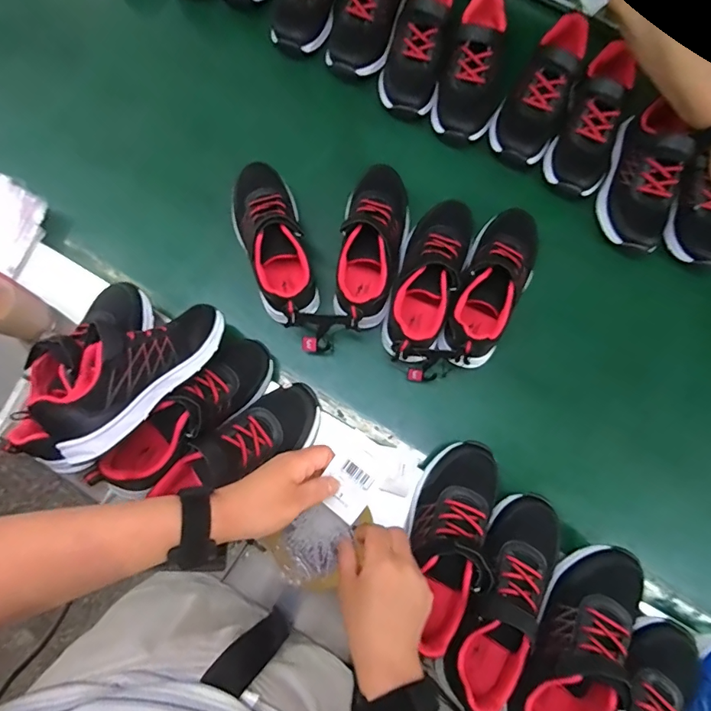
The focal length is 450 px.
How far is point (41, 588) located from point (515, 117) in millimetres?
773

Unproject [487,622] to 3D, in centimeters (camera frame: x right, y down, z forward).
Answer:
(13.7, 27.9, 47.0)

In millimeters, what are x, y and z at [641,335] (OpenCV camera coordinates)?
(439, -31, 693)

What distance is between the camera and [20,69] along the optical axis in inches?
30.04

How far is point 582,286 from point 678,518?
362mm

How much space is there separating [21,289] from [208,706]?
523 millimetres

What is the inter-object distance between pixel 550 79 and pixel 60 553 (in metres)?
0.801

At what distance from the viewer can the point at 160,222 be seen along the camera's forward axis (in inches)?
27.37

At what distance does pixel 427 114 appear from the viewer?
0.703 meters

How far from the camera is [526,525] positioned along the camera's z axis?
521 mm

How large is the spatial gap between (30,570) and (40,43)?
0.896 metres

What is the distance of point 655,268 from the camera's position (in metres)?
0.679

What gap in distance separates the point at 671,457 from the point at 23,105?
1173 mm

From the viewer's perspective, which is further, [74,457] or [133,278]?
[133,278]

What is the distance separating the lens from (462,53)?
658mm

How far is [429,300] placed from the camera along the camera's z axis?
0.601 metres

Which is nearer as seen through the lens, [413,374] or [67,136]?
[413,374]

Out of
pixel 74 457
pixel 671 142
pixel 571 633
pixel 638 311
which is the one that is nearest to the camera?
pixel 74 457

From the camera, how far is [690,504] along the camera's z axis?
0.639 meters

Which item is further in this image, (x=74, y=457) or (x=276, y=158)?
(x=276, y=158)

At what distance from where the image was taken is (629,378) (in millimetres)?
695

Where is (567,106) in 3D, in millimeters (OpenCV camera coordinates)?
(308, -361, 654)

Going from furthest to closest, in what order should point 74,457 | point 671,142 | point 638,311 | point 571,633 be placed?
point 638,311 > point 671,142 > point 571,633 > point 74,457
